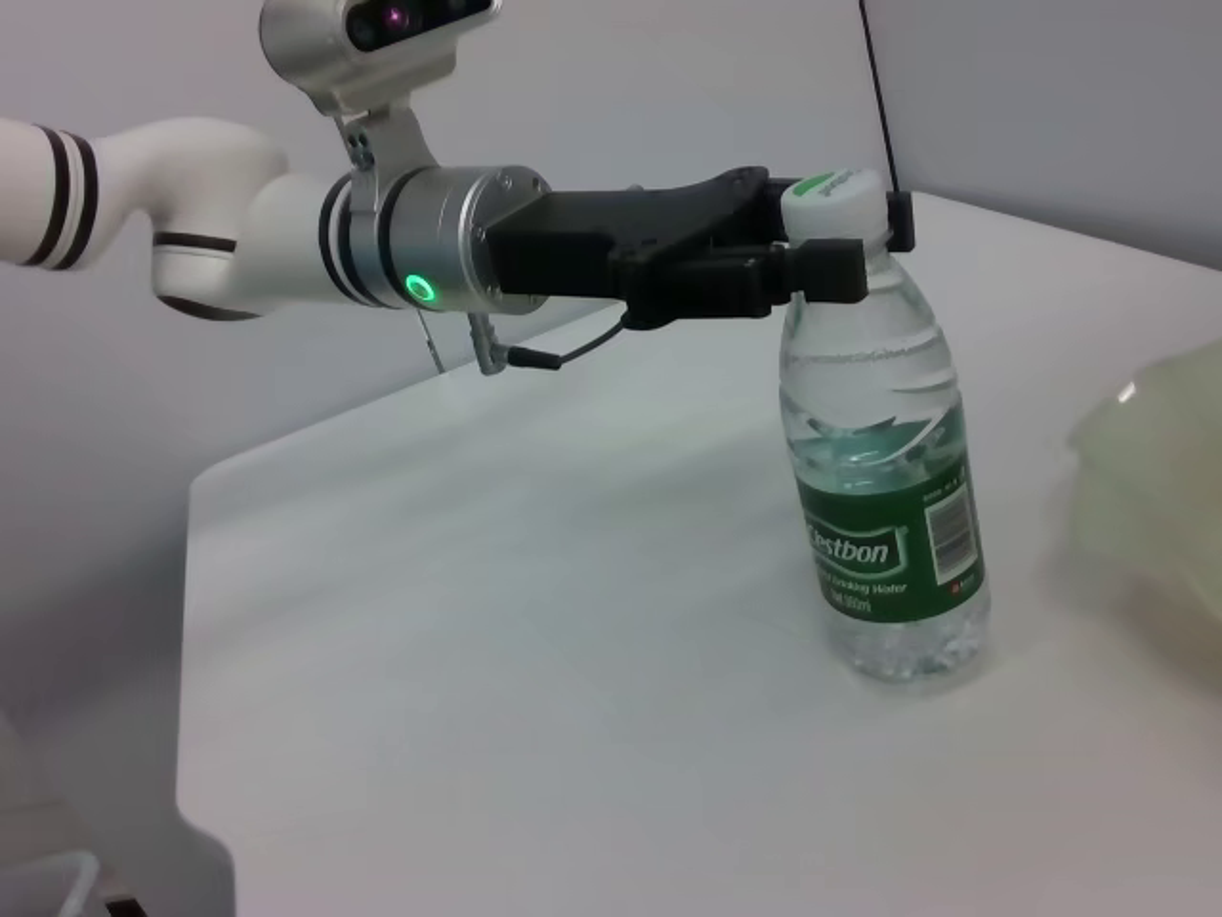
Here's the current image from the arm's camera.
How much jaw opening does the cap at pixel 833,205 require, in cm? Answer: Probably around 3.2 cm.
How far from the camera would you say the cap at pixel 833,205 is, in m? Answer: About 0.354 m from the camera.
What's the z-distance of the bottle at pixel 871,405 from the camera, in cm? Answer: Roughly 37.7 cm from the viewpoint.
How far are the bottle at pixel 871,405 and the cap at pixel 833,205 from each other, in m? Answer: 0.066 m or so.
